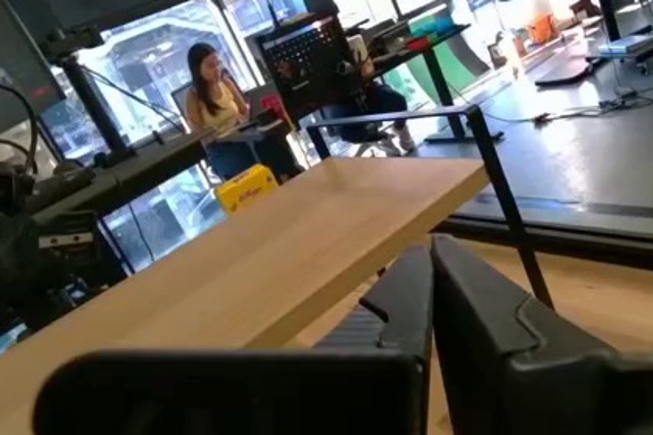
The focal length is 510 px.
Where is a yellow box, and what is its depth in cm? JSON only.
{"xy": [251, 185], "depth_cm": 65.5}
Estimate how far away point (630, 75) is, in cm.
258.6
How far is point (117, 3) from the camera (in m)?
3.088
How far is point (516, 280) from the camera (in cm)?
42.4
